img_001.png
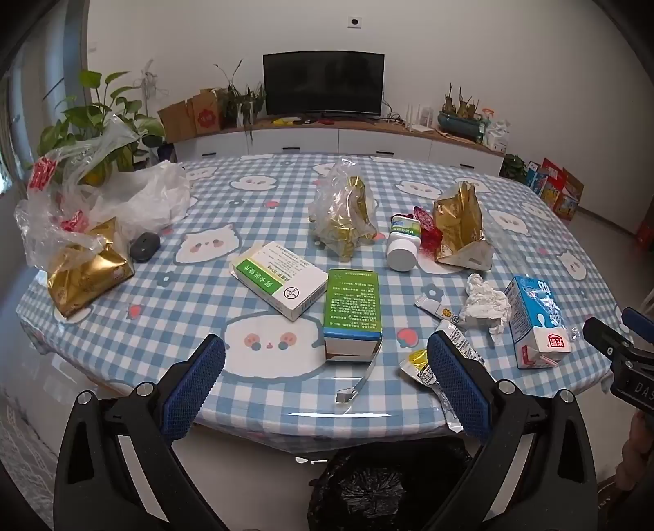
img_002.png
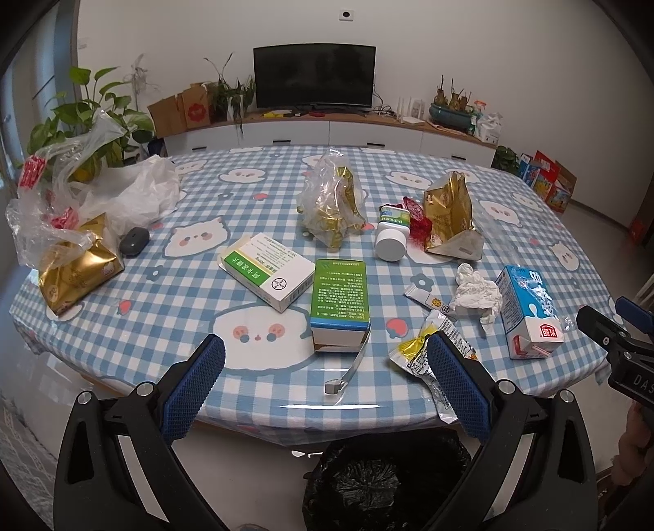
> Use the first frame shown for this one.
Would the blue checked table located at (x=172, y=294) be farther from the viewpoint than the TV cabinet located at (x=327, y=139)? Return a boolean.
False
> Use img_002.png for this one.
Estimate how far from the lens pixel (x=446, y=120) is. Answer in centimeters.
Approx. 127.4 cm
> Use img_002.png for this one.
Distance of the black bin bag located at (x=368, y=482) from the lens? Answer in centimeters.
Approx. 42.4 cm
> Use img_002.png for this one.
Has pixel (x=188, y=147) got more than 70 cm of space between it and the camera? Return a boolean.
True
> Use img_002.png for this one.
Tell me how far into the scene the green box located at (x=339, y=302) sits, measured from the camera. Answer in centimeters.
Approx. 20.3 cm
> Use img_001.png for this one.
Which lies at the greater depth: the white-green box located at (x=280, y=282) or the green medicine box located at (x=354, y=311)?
The white-green box
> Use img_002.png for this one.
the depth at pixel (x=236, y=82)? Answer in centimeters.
Approx. 126.0 cm
